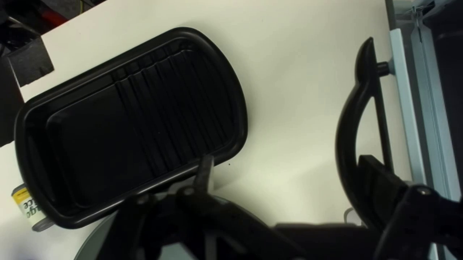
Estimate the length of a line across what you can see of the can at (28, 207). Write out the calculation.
Real span ≈ 5.7 cm
Edges: (14, 188), (45, 229)
Span in pixels = sqrt((45 - 14)^2 + (229 - 188)^2) = 51 px
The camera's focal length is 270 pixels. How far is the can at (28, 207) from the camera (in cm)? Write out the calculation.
Depth = focal length * real span / span in pixels = 270 * 5.7 / 51 = 30.2 cm
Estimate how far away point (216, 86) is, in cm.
30.1
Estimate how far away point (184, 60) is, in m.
0.31
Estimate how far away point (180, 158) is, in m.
0.31
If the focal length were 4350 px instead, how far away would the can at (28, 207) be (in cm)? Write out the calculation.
Depth = focal length * real span / span in pixels = 4350 * 5.7 / 51 = 486.2 cm
